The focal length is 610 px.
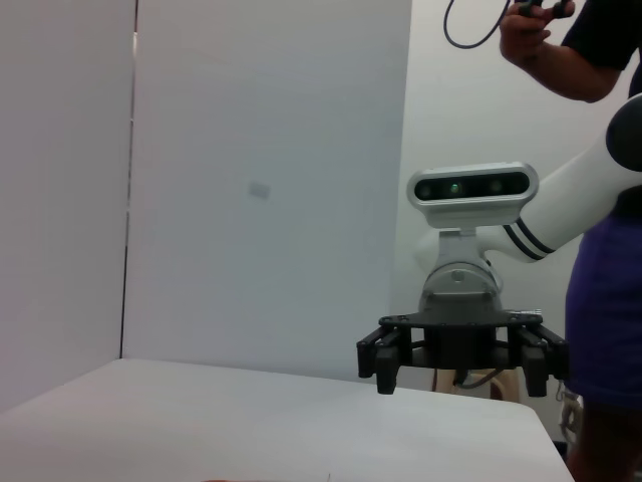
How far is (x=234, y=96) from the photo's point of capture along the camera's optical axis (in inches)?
28.40

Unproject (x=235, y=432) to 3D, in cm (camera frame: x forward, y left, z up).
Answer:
(58.4, 7.5, -17.9)

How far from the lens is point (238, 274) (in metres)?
0.755

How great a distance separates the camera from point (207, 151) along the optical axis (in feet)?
2.432

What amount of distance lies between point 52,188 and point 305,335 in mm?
344

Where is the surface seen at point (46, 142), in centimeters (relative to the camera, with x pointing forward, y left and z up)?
(60.6, 26.3, 10.0)

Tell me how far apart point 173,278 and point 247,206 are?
133 millimetres

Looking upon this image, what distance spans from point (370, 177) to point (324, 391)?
260 millimetres

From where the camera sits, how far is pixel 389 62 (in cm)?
71.3

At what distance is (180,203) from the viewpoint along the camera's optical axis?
0.762 metres

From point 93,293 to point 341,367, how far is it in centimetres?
31.6

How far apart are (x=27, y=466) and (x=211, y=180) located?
0.375m

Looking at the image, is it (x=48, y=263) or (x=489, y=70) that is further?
(x=489, y=70)

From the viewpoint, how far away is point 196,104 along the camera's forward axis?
73.6cm

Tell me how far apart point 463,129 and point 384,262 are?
91.0cm

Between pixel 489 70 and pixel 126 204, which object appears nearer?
pixel 126 204

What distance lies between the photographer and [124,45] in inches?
28.13

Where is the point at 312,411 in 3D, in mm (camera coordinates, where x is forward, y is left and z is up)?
(650, 2, -178)

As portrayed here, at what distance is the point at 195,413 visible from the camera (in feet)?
2.064

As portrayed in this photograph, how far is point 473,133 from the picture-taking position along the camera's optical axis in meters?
1.547
